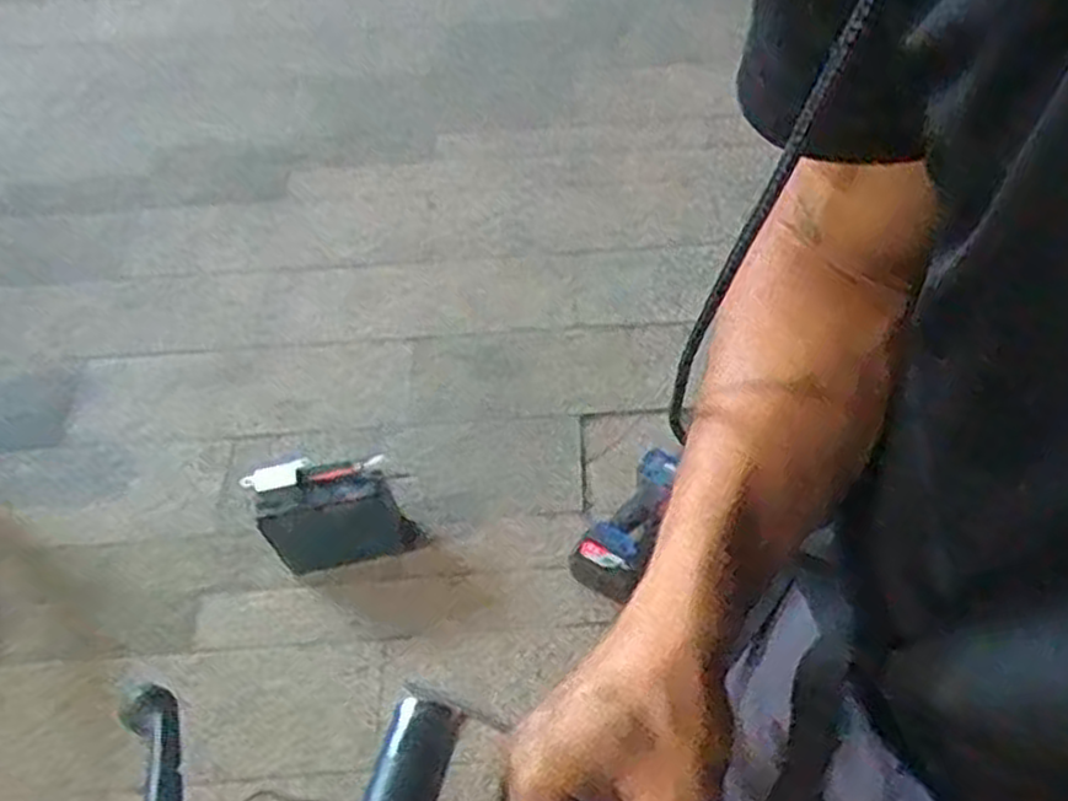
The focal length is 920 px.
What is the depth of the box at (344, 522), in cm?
132.6
